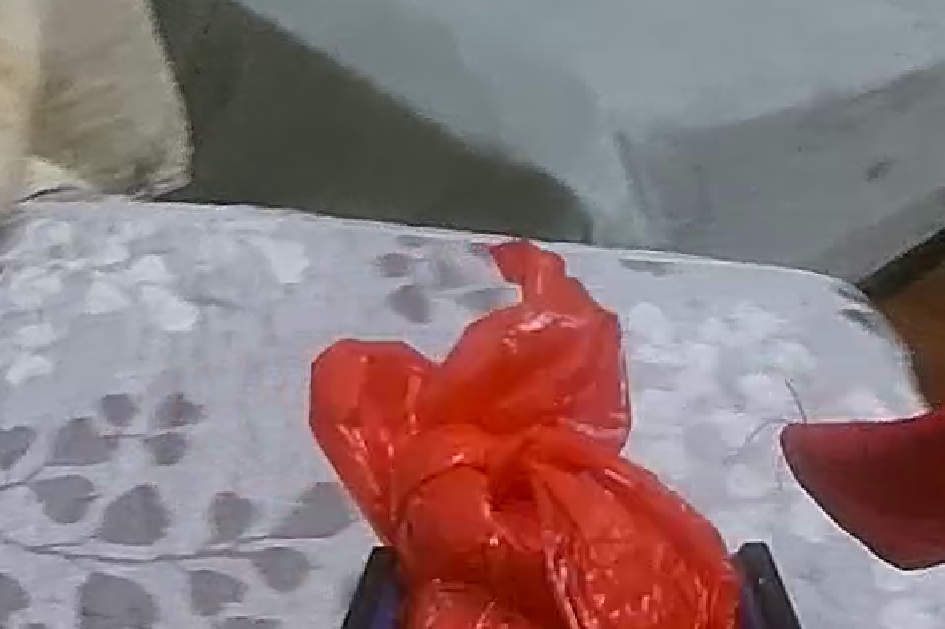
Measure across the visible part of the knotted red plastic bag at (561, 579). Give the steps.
True size ≈ 3.8 cm
Edges: (401, 613), (723, 546)
Size in the image = √((723 - 401)² + (613 - 546)²) = 329 px
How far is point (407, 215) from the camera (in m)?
0.79
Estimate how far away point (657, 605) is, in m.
0.10
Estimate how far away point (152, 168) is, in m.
0.62
